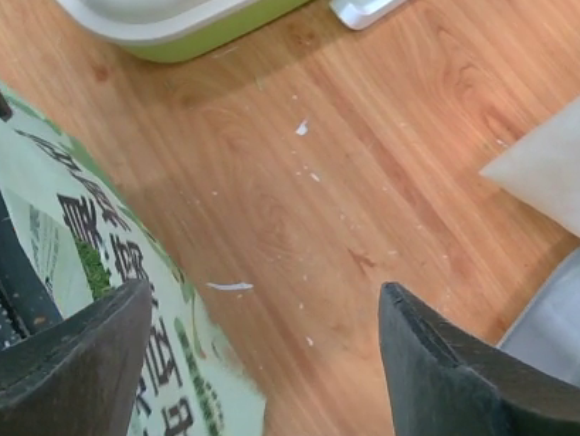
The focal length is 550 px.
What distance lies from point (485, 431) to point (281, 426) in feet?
1.102

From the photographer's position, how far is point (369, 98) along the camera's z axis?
45.1cm

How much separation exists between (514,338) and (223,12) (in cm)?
30.1

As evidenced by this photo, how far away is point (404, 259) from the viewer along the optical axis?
1.365 feet

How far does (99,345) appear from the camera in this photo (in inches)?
4.21

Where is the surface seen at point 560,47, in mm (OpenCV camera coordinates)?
(228, -143, 464)

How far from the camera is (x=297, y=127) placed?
1.458 feet

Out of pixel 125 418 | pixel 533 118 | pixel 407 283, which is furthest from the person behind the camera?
pixel 533 118

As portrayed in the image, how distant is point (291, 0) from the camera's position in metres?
0.440

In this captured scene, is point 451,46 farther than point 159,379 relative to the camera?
Yes

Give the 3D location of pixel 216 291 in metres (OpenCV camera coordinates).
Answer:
(-0.055, 0.055, 0.409)

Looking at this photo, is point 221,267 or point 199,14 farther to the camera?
point 221,267

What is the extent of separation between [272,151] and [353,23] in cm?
12.3

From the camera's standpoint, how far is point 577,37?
467 mm

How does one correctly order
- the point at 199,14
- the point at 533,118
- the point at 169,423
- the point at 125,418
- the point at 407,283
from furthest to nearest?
the point at 533,118
the point at 407,283
the point at 199,14
the point at 169,423
the point at 125,418

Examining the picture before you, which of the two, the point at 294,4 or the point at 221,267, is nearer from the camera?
the point at 221,267

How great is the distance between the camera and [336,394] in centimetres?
39.0

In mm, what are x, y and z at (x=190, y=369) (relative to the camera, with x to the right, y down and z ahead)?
(-37, 57, 206)

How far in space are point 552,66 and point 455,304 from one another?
0.722 ft

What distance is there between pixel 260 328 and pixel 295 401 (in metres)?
0.057

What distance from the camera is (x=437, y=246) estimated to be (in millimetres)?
419

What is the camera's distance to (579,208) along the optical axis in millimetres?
336

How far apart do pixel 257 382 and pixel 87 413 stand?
0.989 feet
